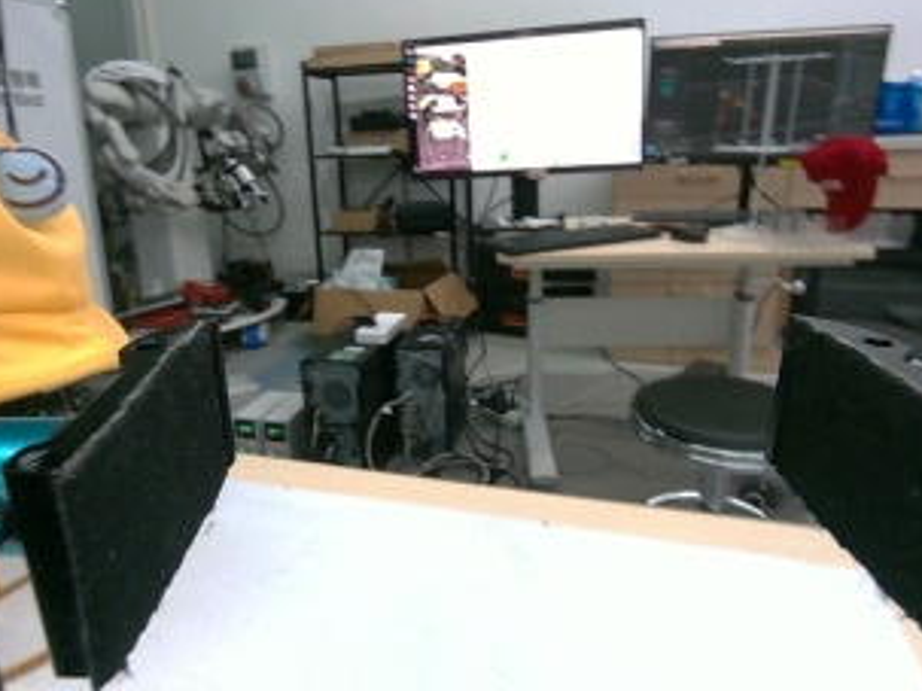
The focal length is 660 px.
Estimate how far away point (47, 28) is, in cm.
213.1
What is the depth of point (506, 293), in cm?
277.7
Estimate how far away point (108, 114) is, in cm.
264.9
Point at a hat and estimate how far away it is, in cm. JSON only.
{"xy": [844, 162], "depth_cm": 137.9}
